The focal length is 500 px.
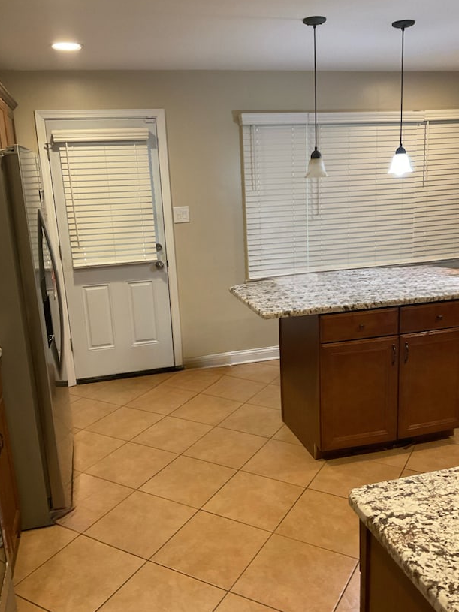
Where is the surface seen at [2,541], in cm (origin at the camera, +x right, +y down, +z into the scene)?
(-73, 75, 159)

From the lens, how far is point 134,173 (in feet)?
12.6

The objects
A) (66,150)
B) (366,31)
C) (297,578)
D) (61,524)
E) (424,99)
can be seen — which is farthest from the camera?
(424,99)

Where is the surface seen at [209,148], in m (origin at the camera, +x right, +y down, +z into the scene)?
(-0.16, -1.25, 3.94)

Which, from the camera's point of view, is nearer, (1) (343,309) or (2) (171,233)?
(1) (343,309)

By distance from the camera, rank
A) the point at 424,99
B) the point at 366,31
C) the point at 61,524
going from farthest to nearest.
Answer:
the point at 424,99, the point at 366,31, the point at 61,524

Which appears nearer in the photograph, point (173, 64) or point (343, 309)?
point (343, 309)

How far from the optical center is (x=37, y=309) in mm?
2139

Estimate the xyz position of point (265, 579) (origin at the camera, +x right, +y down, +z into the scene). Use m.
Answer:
(0.14, 1.04, 1.89)

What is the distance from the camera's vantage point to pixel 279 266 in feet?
14.0

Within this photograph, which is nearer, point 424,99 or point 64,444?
point 64,444

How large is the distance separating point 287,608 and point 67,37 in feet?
9.99

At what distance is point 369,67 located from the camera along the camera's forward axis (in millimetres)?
4040

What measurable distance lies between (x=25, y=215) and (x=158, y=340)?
220 centimetres

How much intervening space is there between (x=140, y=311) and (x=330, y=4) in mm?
2504

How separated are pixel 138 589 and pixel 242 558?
0.42 m

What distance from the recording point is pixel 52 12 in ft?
8.04

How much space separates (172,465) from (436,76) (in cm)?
391

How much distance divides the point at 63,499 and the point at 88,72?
2919 mm

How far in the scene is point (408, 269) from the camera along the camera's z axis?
3353 millimetres

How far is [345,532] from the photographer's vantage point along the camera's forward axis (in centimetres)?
211

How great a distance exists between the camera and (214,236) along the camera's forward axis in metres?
4.08

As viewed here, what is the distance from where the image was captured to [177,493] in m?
2.48
